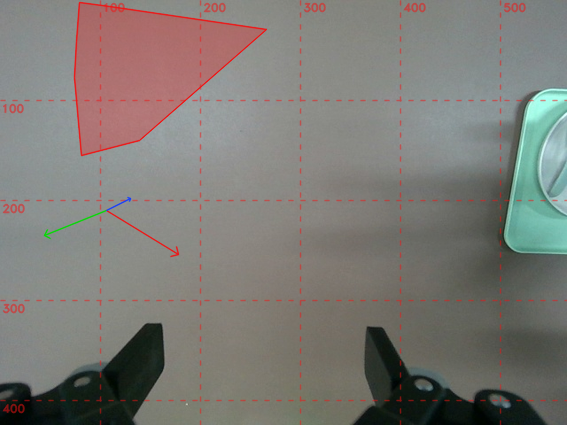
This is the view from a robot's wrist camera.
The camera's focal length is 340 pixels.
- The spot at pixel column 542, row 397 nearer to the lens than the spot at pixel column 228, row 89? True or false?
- false
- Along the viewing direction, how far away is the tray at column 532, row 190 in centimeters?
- about 56.1 centimeters
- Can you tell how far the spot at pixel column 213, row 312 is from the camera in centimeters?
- about 60.0 centimeters
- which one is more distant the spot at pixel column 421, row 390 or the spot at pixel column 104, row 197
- the spot at pixel column 104, row 197
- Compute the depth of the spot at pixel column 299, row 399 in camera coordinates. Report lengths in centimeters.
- about 63.6 centimeters
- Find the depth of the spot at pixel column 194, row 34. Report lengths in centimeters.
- about 51.1 centimeters
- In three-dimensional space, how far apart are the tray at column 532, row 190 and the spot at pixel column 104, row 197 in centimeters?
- about 70.2 centimeters
